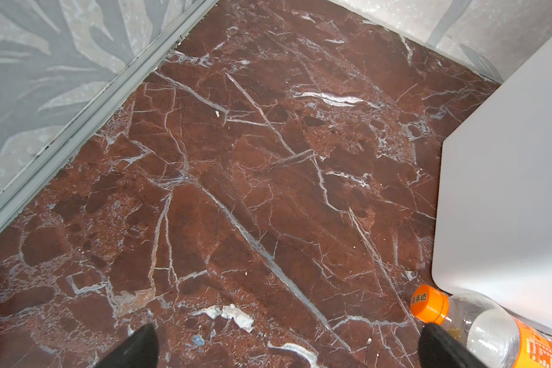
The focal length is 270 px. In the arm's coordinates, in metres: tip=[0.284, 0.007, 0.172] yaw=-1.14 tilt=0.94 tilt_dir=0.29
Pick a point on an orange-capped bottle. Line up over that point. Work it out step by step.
Orange-capped bottle: at (518, 355)
Going straight down, the gripper lands at: (253, 335)
Gap right in the picture ≈ 0.209 m
Gap up in the picture ≈ -0.016 m
Picture right, in the arm's axes = (cos(yaw), sin(yaw)) = (cos(-1.14), sin(-1.14)) = (0.418, -0.909)
Picture up, in the arm's axes = (-sin(yaw), cos(yaw)) = (0.909, 0.418)
Move = gap right × picture right + gap up × picture up = 0.209 × (0.418, -0.909) + (-0.016) × (0.909, 0.418) = (0.073, -0.197) m
Goal = tip + move = (0.284, 0.007) + (0.073, -0.197) = (0.357, -0.190) m
Length of the move = √(0.073² + (-0.197)²) = 0.210 m
Lined up already (within 0.02 m)? 0.210 ≥ 0.02, so no
